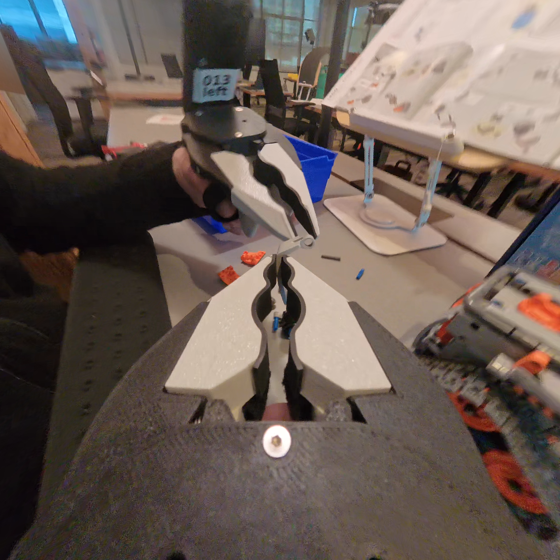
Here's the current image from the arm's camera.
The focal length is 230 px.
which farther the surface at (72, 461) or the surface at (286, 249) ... The surface at (72, 461)
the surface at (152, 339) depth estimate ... 23.9 cm
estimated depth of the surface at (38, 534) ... 4.1 cm
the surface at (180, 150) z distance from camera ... 25.8 cm
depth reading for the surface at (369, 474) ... 4.5 cm
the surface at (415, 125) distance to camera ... 32.8 cm
